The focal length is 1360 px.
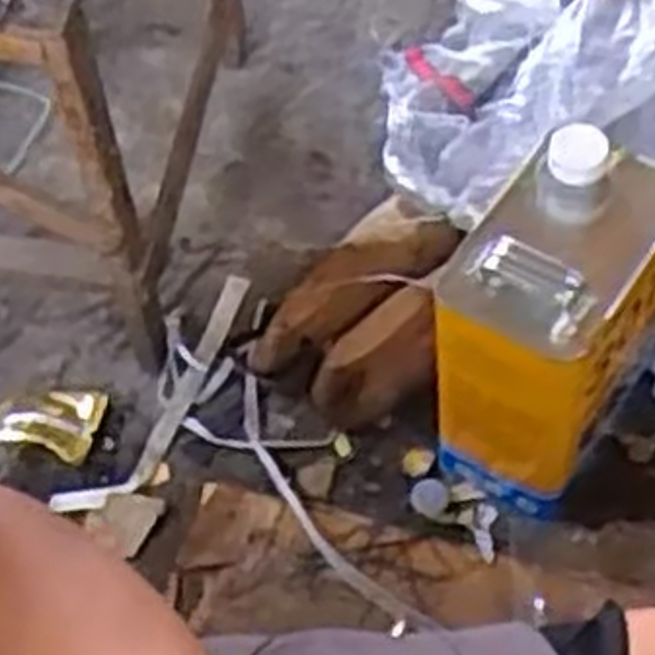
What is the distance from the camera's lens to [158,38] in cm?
138.4

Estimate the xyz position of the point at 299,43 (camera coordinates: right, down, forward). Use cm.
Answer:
(-2.8, -27.9, 134.4)

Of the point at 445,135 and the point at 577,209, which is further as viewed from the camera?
the point at 445,135

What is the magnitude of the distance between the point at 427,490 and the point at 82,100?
40.5 centimetres

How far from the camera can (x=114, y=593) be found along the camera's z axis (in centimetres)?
39.2

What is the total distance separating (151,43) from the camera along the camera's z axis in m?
1.390

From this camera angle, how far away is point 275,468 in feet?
3.517

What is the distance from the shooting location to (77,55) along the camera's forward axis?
85.7 cm

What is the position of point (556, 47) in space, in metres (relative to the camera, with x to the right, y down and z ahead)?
(0.165, -0.202, 0.989)

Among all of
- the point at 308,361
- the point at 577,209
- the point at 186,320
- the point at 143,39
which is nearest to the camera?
the point at 577,209

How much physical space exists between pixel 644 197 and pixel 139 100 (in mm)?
576

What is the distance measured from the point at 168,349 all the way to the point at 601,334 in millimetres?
400

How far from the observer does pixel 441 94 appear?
1.224 metres

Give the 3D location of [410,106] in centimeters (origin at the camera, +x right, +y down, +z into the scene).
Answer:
(7.4, -19.8, 122.3)

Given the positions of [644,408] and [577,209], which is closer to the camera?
[577,209]

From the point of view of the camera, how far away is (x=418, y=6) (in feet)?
4.488

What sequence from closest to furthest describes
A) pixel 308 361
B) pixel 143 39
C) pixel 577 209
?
pixel 577 209 < pixel 308 361 < pixel 143 39

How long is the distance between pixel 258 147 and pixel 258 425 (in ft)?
1.057

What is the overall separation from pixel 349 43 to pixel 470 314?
1.718 feet

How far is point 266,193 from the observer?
1.223m

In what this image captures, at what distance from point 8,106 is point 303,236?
1.123ft

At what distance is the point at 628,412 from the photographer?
1083 mm

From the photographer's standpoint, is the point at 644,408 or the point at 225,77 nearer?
the point at 644,408
